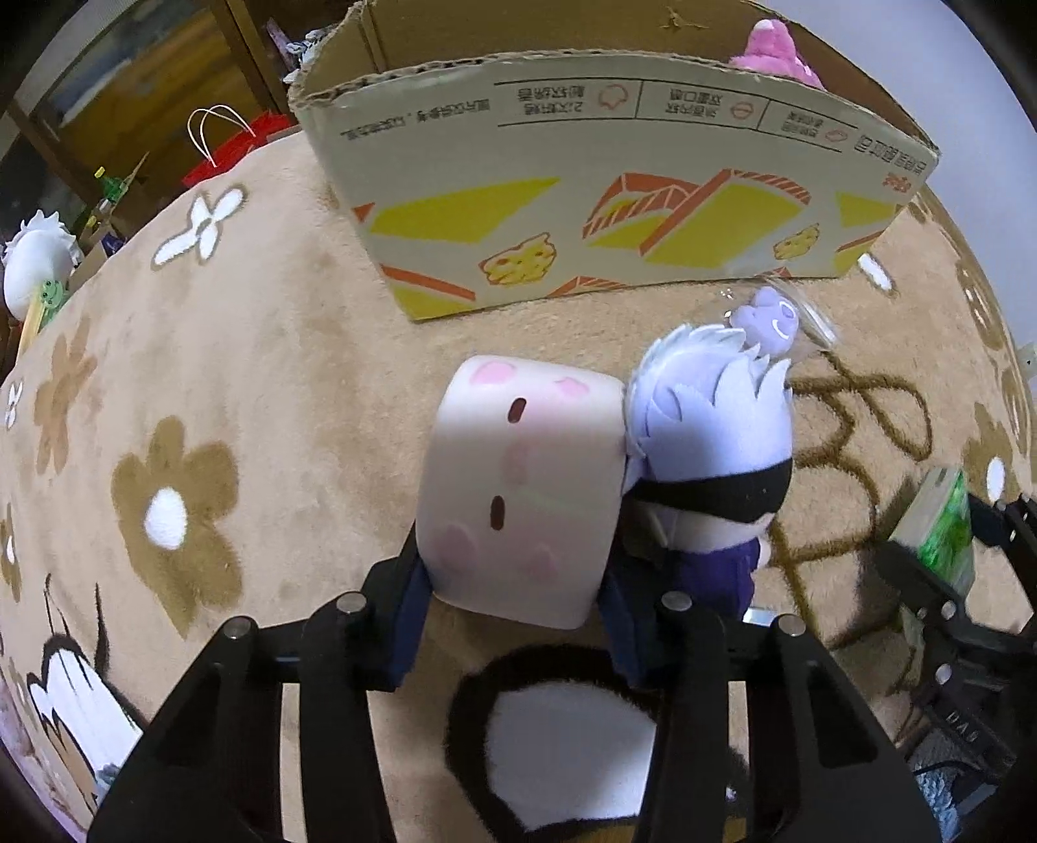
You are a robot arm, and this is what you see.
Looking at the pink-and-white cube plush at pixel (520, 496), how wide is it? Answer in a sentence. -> The breadth of the pink-and-white cube plush at pixel (520, 496) is about 4.7cm.
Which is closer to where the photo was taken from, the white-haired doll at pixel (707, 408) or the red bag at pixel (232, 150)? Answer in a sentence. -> The white-haired doll at pixel (707, 408) and the red bag at pixel (232, 150) differ in depth, and the closer of them is the white-haired doll.
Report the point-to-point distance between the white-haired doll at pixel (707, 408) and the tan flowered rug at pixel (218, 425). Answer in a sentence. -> The white-haired doll at pixel (707, 408) and the tan flowered rug at pixel (218, 425) are 20.6cm apart.
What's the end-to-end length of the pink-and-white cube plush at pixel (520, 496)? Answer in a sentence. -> The estimate for the length of the pink-and-white cube plush at pixel (520, 496) is 6.9cm.
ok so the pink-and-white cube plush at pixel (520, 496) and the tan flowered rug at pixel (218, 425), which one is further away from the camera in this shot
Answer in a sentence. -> Of the pair the pink-and-white cube plush at pixel (520, 496) and the tan flowered rug at pixel (218, 425), the one farther out is the tan flowered rug.
